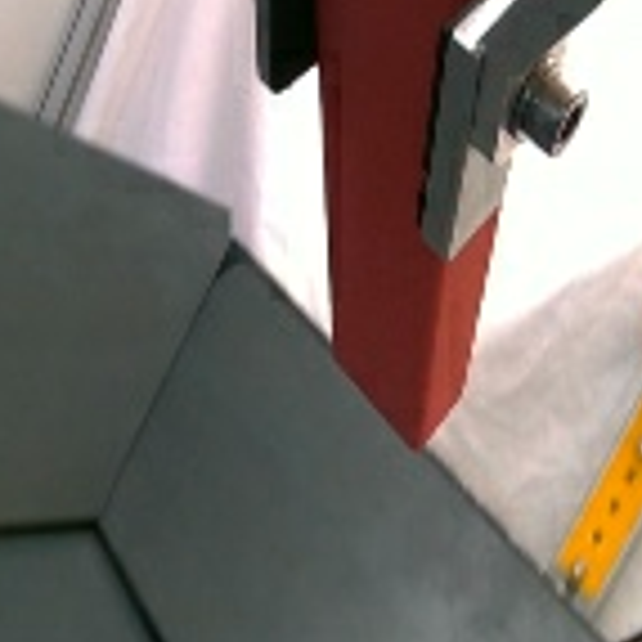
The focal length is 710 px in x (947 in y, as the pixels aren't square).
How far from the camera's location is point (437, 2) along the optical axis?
11.9 centimetres

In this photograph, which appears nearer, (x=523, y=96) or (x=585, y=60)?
(x=523, y=96)

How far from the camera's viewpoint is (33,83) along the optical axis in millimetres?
916

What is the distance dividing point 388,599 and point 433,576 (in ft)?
0.104

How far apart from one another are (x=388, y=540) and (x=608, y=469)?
16.4 centimetres

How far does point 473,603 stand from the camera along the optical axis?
0.451 metres

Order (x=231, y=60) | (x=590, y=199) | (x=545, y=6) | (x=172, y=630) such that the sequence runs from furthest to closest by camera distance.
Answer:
(x=231, y=60) → (x=590, y=199) → (x=172, y=630) → (x=545, y=6)

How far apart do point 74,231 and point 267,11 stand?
1.278ft

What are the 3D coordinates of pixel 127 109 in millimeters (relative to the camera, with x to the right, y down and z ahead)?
(-243, -200, 879)

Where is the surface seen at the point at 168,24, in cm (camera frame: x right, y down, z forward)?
(-18.9, -27.6, 85.9)

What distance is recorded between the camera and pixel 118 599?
0.463 m

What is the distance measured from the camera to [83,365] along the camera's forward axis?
49.2 centimetres

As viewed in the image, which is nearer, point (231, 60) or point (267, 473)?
point (267, 473)

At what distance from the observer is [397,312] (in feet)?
0.613

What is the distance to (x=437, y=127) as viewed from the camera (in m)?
0.117

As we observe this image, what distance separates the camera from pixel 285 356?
561 mm

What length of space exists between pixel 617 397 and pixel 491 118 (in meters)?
0.471

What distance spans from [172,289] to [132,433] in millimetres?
96

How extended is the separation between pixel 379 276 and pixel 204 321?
0.417 meters

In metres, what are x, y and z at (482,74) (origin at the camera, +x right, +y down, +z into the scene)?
(0.024, -0.028, 0.105)

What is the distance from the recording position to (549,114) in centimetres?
10.8

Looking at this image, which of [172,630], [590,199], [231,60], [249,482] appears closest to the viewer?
[172,630]
